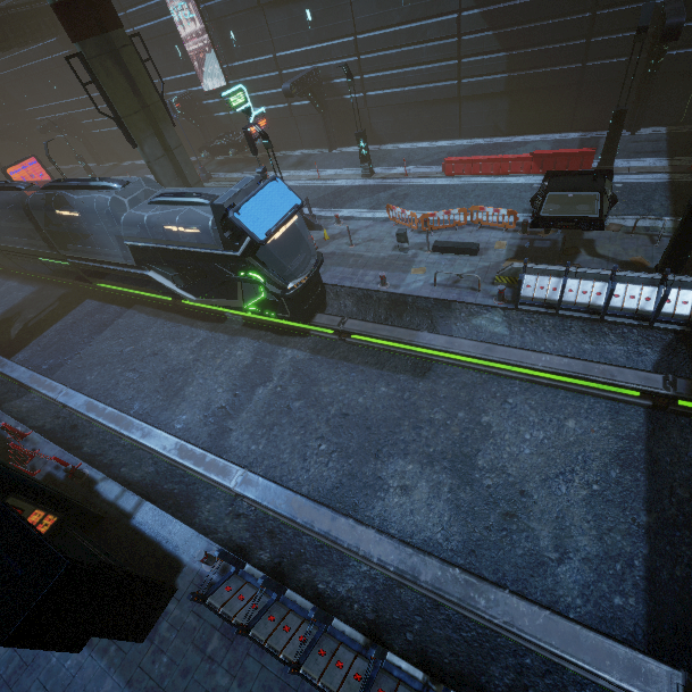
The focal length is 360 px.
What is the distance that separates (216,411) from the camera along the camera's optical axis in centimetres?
1344

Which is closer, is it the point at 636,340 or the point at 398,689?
the point at 398,689

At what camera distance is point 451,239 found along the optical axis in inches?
616

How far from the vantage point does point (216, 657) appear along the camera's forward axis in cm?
739

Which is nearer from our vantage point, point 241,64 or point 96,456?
point 96,456

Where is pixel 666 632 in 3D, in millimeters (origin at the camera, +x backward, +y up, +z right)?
(-6891, -5551, 6208)

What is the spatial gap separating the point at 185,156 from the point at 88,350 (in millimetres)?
10785

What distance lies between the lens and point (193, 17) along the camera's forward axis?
976 inches

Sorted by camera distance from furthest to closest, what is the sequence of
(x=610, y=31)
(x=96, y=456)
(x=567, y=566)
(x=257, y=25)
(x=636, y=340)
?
(x=257, y=25), (x=610, y=31), (x=96, y=456), (x=636, y=340), (x=567, y=566)

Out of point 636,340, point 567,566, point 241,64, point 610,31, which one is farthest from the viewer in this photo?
point 241,64

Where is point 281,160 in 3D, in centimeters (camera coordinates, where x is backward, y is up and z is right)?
(-2775, 1397, -488)

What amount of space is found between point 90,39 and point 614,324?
21.1 metres

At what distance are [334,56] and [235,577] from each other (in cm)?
2715

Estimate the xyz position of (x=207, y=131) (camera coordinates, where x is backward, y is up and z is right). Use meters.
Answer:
(-30.84, 17.95, -11.59)

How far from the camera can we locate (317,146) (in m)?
27.6

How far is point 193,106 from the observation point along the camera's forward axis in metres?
29.4

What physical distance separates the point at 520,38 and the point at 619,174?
8624mm

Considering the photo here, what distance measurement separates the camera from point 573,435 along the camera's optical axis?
9.86 metres

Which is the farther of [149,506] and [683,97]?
[683,97]

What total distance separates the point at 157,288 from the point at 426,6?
1984 centimetres

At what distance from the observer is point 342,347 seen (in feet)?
46.7

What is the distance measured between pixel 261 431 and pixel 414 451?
5.18 meters

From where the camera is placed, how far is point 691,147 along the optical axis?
16258 millimetres
